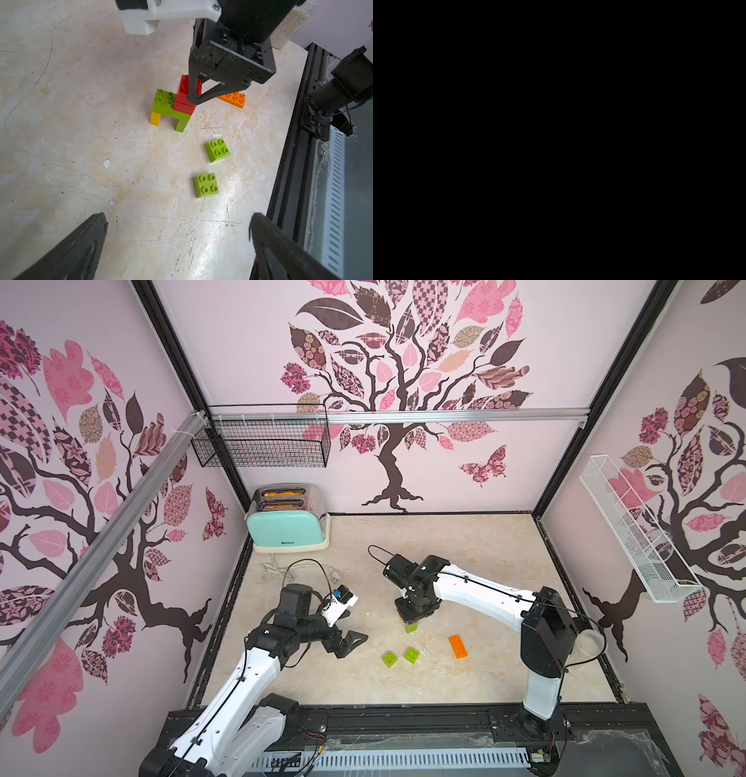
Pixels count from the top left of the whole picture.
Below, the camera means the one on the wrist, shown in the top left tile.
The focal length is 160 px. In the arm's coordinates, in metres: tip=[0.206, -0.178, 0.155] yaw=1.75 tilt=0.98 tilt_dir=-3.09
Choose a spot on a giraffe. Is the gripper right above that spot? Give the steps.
Giraffe: at (169, 109)
Spot straight below the gripper: (156, 223)
Offset right in the image ≈ 0.008 m
Offset up in the image ≈ 0.147 m
Image right, in the arm's axes = (cos(yaw), sin(yaw)) = (cos(1.75), sin(1.75)) = (-0.178, 0.984)
Image up, in the arm's axes = (-sin(yaw), cos(yaw)) = (-0.984, -0.178)
Move = offset right * image right + offset up * image up = 0.008 * (-0.178, 0.984) + 0.147 * (-0.984, -0.178) = (-0.146, -0.018) m
New position = tip + move = (0.206, -0.178) + (-0.146, -0.018) = (0.060, -0.196) m
Distance to move = sqrt((-0.146)^2 + (-0.018)^2) = 0.147 m
Lined up (within 0.02 m)? 0.147 >= 0.02, so no
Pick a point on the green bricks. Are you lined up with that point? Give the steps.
Green bricks: at (206, 184)
Spot straight below the gripper: (156, 223)
Offset right in the image ≈ 0.075 m
Offset up in the image ≈ 0.049 m
Image right, in the arm's axes = (cos(yaw), sin(yaw)) = (cos(1.75), sin(1.75)) = (-0.178, 0.984)
Image up, in the arm's axes = (-sin(yaw), cos(yaw)) = (-0.984, -0.178)
Move = offset right * image right + offset up * image up = 0.075 * (-0.178, 0.984) + 0.049 * (-0.984, -0.178) = (-0.062, 0.065) m
New position = tip + move = (0.206, -0.178) + (-0.062, 0.065) = (0.144, -0.113) m
Distance to move = sqrt((-0.062)^2 + 0.065^2) = 0.090 m
Lined up (within 0.02 m)? 0.090 >= 0.02, so no
